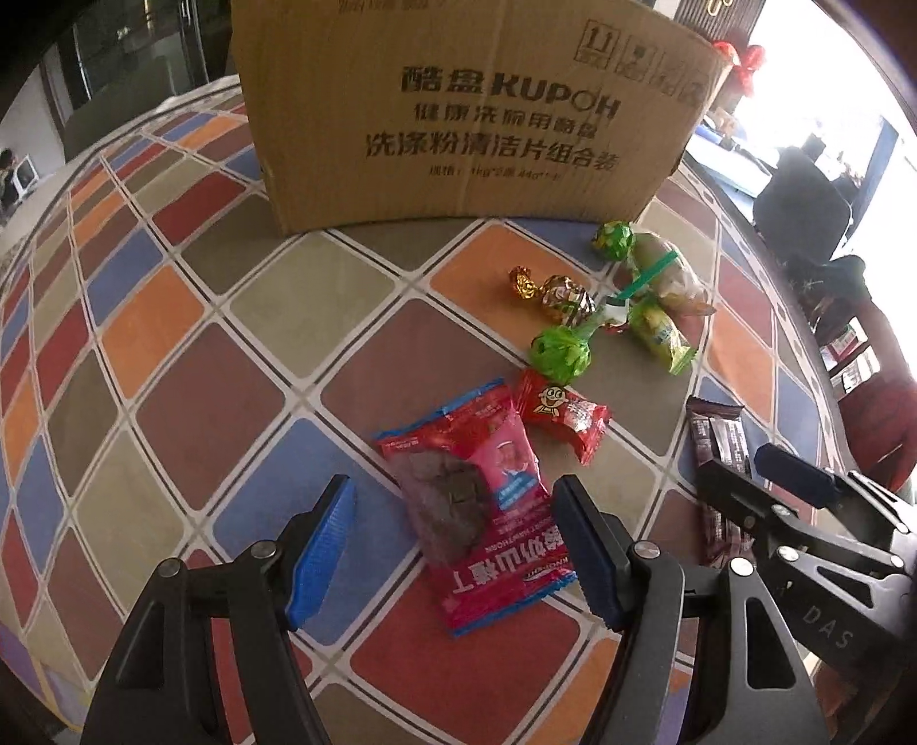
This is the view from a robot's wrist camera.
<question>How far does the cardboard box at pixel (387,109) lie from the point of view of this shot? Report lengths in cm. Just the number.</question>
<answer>11</answer>
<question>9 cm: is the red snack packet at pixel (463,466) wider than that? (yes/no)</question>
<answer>No.</answer>
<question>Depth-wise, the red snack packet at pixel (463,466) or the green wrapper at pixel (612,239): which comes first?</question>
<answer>red snack packet</answer>
